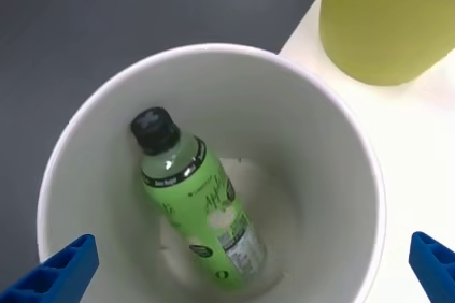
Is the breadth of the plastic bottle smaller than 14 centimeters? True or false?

True

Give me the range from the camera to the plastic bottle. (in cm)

Roughly 33.0 centimeters.

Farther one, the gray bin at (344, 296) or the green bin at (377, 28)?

The green bin, I'd say.

